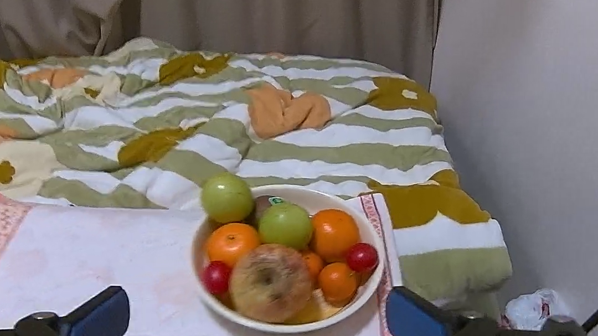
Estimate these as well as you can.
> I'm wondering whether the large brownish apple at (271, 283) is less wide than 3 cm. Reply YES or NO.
NO
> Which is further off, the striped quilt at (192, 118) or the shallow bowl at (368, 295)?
the striped quilt
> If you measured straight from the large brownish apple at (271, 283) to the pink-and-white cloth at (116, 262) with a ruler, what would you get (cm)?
19.8 cm
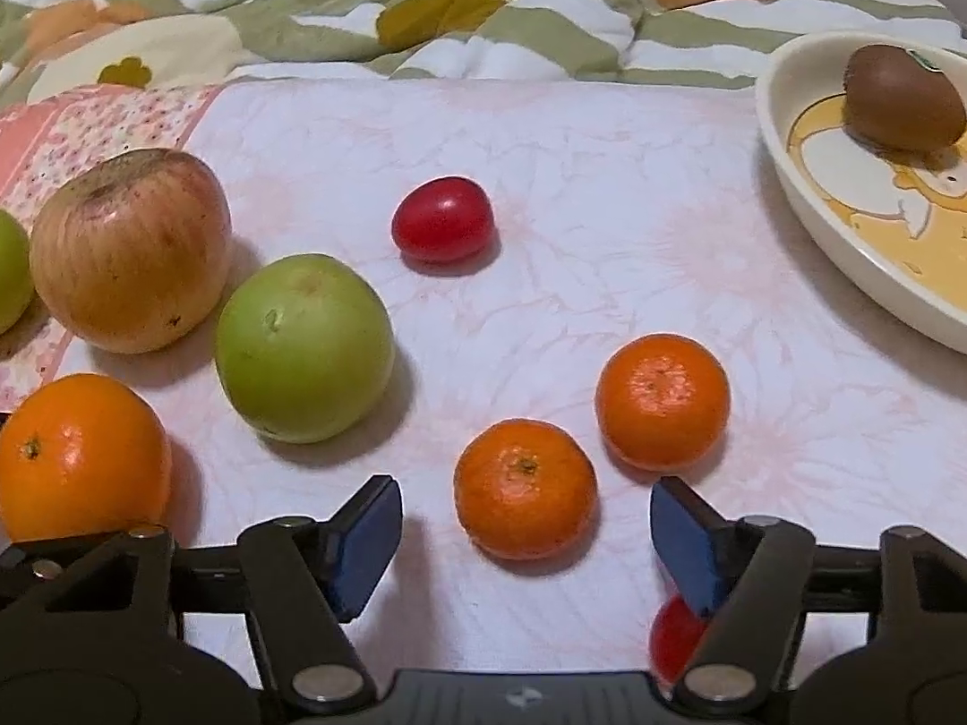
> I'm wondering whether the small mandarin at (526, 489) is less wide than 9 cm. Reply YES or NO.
YES
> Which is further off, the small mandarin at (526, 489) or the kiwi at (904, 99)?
the kiwi
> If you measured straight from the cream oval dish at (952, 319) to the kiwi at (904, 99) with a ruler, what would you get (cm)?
12.2 cm
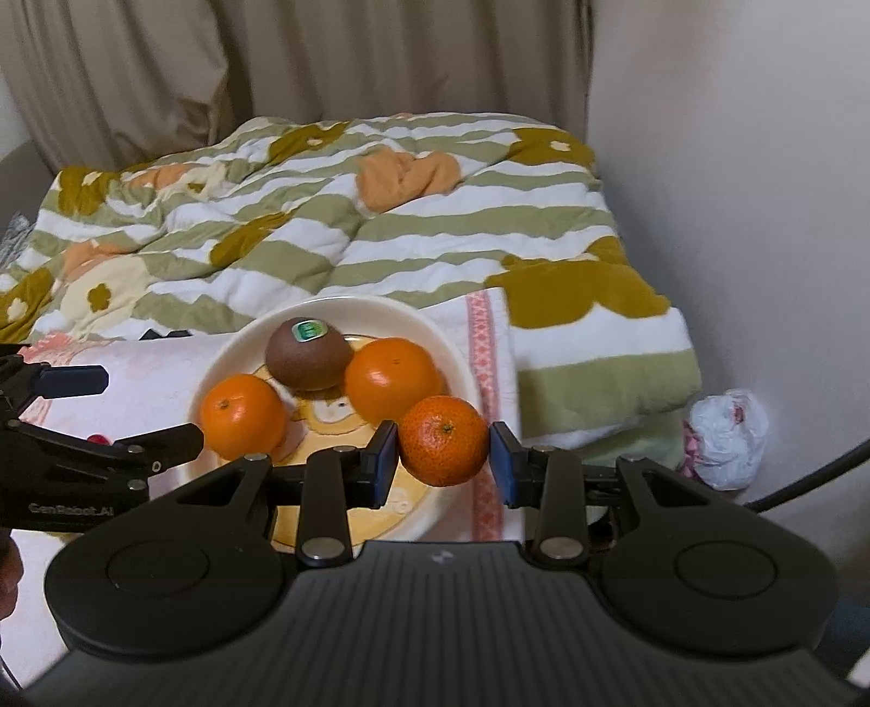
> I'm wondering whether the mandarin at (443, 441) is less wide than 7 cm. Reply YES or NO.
YES
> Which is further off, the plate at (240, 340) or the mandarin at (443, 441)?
the plate
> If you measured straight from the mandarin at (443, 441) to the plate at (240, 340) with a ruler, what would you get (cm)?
21.8 cm
